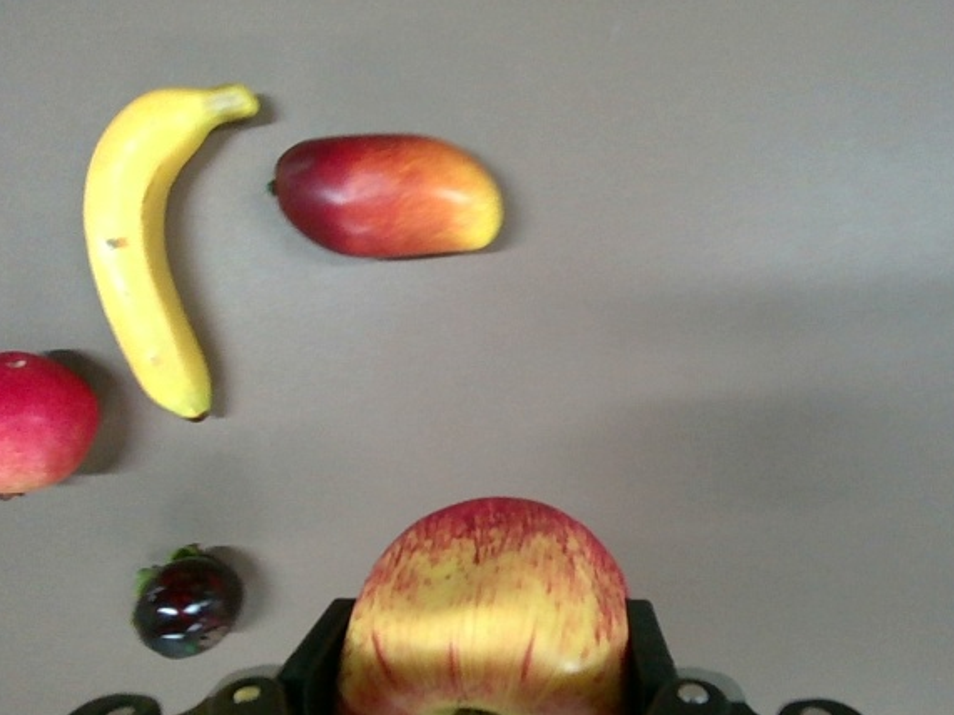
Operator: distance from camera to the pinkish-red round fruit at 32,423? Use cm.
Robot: 34.9 centimetres
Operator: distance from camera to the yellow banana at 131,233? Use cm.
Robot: 35.4 centimetres
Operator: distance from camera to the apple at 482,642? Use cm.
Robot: 11.7 centimetres
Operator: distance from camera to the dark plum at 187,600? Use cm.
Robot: 38.3 centimetres
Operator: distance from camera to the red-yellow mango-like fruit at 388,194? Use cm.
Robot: 33.2 centimetres
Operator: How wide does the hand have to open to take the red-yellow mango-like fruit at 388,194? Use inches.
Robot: 2.5 inches
